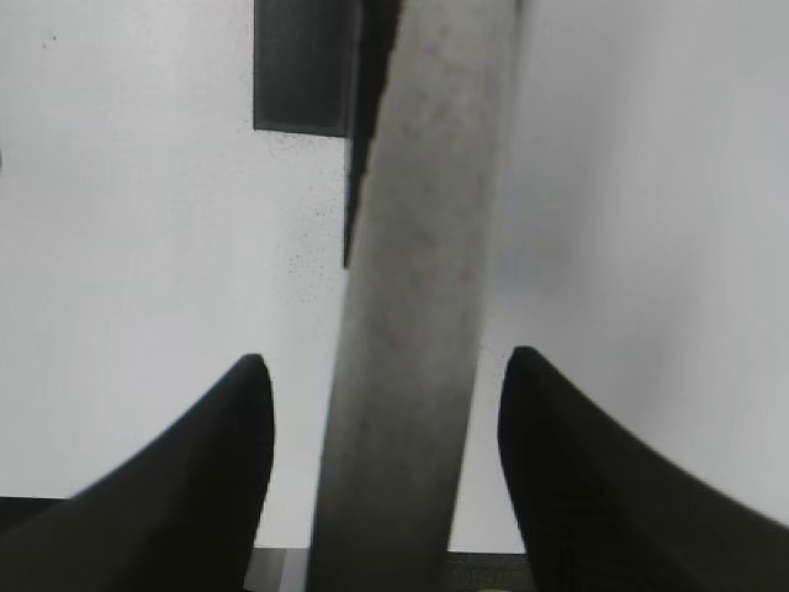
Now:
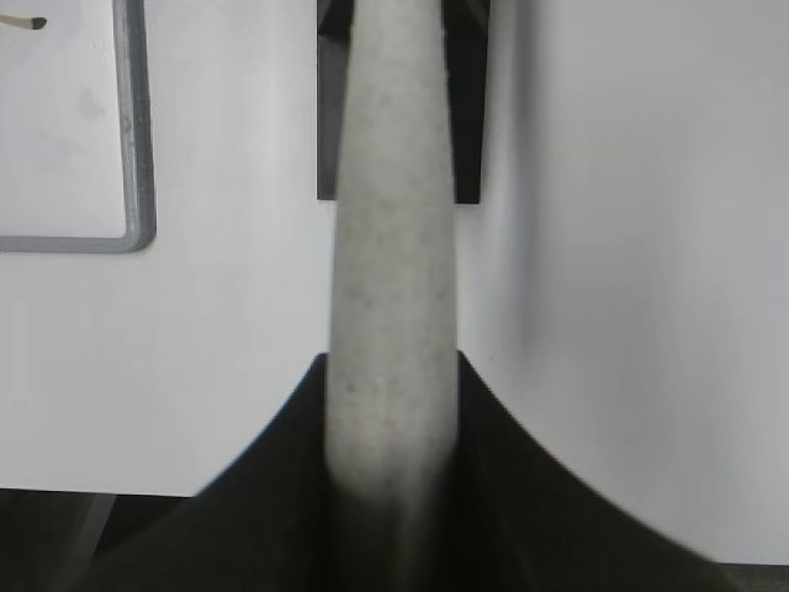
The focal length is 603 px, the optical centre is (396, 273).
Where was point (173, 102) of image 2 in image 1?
out of view
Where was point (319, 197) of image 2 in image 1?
[257, 126]
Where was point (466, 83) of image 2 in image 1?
out of view
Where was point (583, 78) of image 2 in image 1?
out of view
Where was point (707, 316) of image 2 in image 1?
[750, 306]
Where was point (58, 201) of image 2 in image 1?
out of view
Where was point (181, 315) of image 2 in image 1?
[53, 279]
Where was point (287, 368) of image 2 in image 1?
[211, 352]
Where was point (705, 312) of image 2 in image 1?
[750, 301]
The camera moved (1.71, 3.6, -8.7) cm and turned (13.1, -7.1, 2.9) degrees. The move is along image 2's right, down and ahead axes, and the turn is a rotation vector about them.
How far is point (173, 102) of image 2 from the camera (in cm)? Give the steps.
In image 1: out of view, so can't triangulate
Estimated depth ≈ 28.8 cm
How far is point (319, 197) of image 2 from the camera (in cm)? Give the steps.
In image 1: (257, 126)
Lens distortion: small
Without the rotation = (257, 126) rotated by (-13.1, 7.1, -2.9) degrees = (333, 273)
Parallax in y = 273 - 197 = 76 px
Pixels from centre = 273 - 273 = 0 px
Depth = (focal length * move down - pixels from centre * move ahead) / parallax = (603 * 3.6 - 0 * (-8.7)) / 76 = (2170.8 - 0) / 76 = 2170.8 / 76 = 28.6 cm
